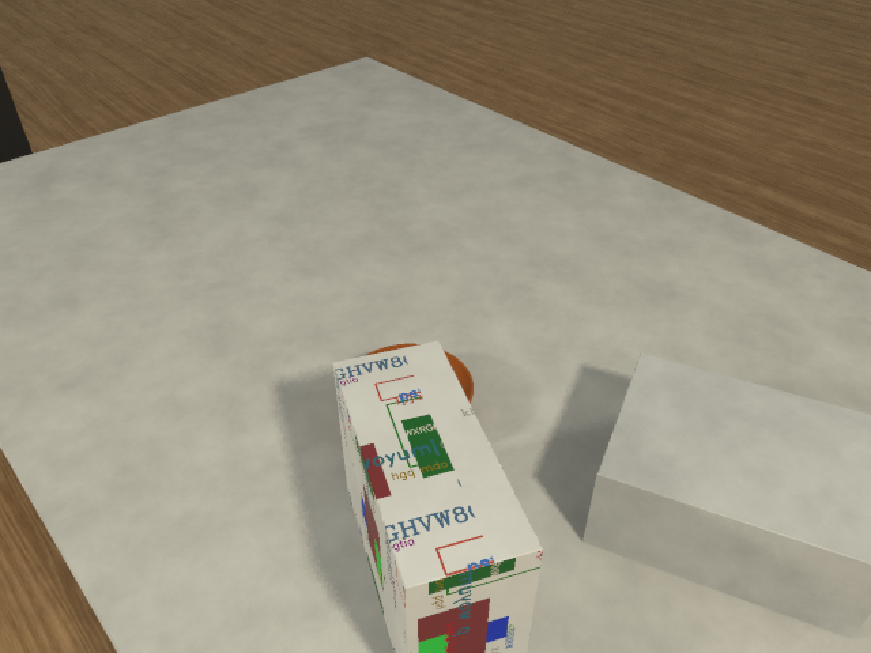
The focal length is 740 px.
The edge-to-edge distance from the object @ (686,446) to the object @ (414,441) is 0.092 m.
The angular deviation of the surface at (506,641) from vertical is 0 degrees.
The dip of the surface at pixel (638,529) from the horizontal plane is 90 degrees.
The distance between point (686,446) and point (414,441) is 0.232 m.
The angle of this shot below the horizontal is 39 degrees.
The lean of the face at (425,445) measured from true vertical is 90 degrees.
